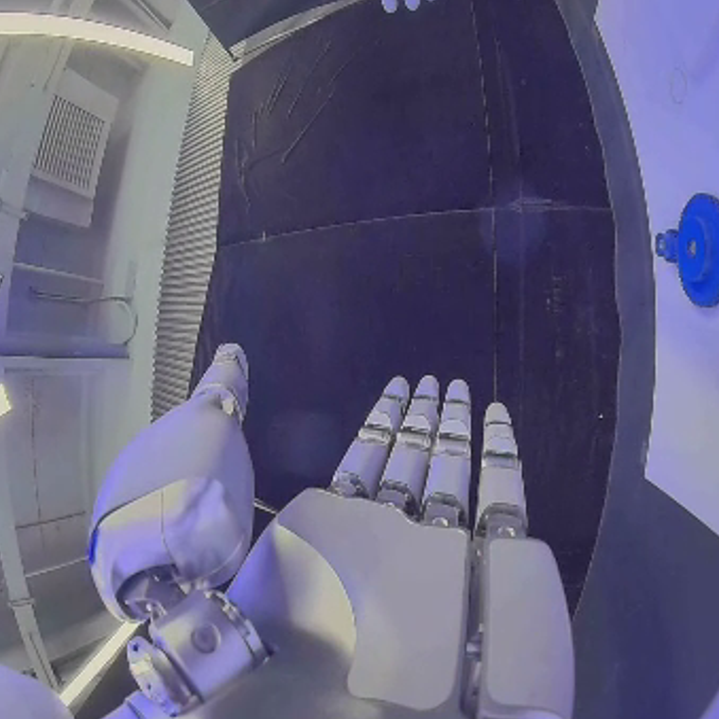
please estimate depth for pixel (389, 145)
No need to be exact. The camera sees pixel (389, 145) at a depth of 77 centimetres.
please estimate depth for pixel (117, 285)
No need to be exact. The camera sees pixel (117, 285) at a depth of 126 centimetres.
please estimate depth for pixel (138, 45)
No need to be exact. The camera sees pixel (138, 45) at a depth of 82 centimetres.
